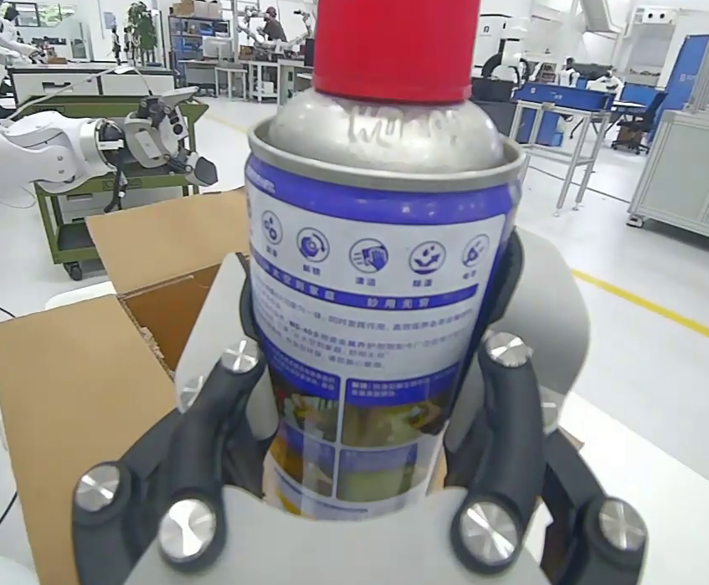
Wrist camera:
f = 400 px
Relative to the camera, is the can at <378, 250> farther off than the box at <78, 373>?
no

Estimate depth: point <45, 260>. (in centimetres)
186.7 centimetres

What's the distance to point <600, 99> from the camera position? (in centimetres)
302.3 centimetres

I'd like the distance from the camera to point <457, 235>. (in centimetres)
7.6 centimetres

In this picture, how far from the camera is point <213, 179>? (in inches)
24.3 inches

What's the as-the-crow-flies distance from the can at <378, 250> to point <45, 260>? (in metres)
2.330 metres

